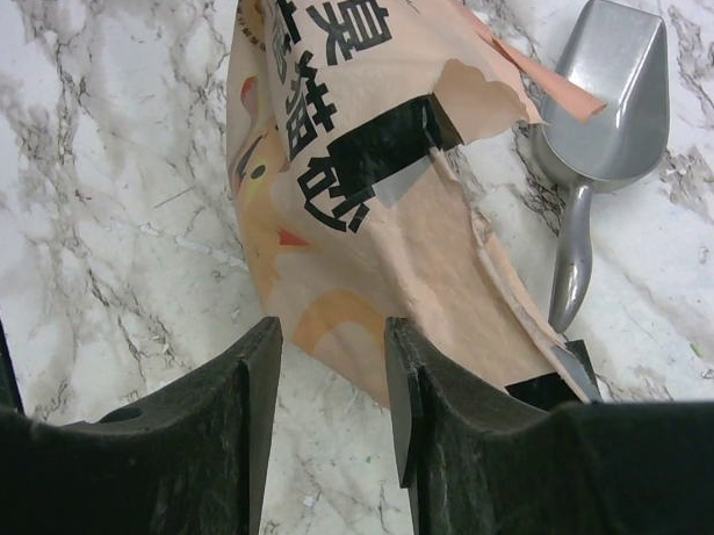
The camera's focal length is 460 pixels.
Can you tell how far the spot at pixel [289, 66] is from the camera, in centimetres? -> 15.4
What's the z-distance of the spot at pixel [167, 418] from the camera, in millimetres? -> 70
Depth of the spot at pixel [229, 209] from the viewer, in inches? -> 12.5
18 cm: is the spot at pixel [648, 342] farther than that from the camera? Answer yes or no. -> Yes
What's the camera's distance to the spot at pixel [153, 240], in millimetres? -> 313
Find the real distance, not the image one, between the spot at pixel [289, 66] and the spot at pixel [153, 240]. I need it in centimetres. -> 20.3
